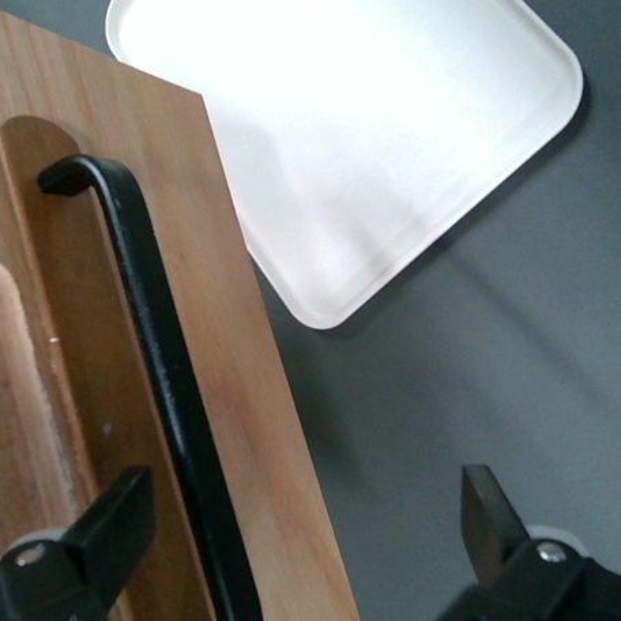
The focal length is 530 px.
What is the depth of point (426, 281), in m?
0.389
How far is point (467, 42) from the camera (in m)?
0.359
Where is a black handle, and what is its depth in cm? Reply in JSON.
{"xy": [72, 174], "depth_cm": 16.0}
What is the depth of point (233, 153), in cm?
45.5
